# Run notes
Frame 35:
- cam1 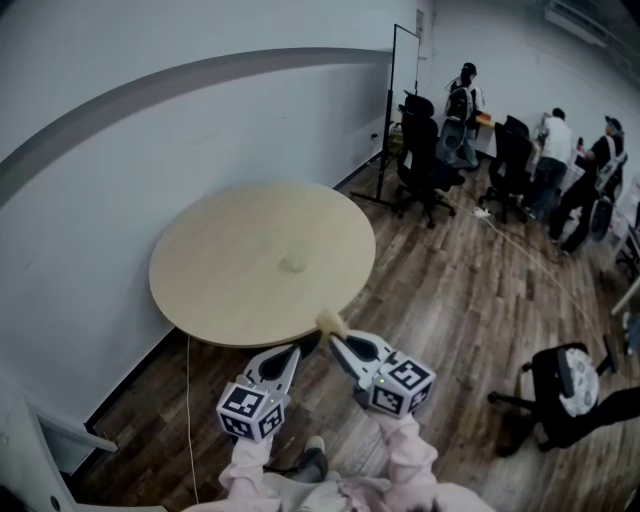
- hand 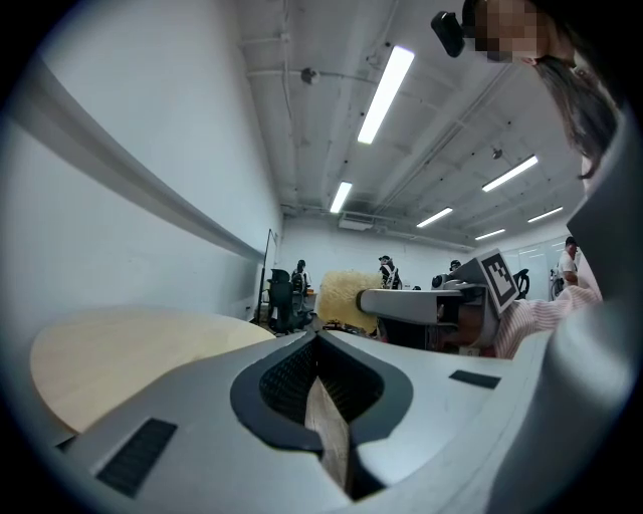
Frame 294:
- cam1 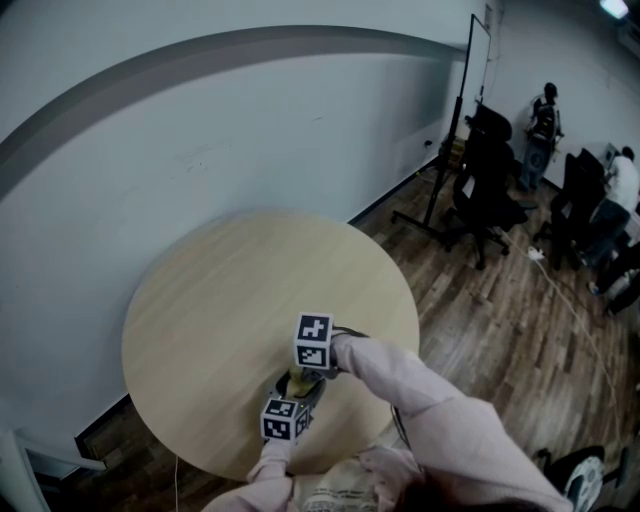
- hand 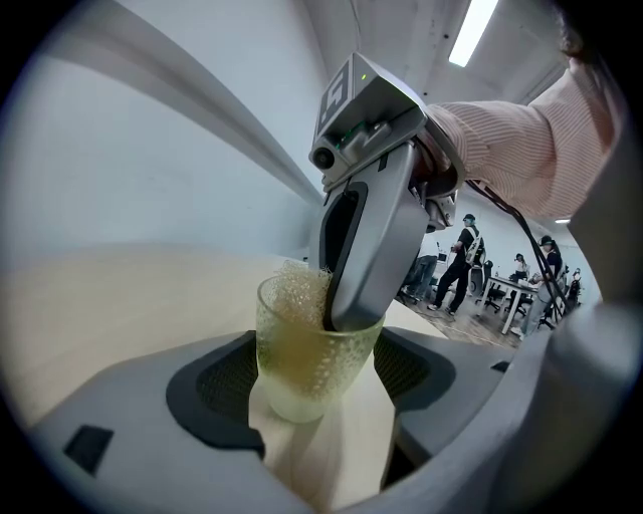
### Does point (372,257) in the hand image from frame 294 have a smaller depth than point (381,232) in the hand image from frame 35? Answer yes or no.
yes

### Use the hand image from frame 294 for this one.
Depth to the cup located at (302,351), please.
about 0.2ft

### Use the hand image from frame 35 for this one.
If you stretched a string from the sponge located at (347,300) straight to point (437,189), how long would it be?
about 14.4ft

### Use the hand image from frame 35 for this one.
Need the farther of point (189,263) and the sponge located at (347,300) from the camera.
point (189,263)

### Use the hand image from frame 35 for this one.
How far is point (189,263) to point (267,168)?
about 6.8ft

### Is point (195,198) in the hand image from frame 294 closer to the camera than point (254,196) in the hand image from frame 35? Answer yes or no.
yes

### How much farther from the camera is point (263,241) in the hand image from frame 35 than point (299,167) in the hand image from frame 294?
4.9ft

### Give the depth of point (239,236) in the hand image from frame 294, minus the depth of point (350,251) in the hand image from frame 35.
-11.7ft

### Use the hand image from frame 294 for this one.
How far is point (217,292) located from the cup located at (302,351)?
about 0.9ft

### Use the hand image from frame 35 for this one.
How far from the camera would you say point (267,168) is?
about 7.8ft

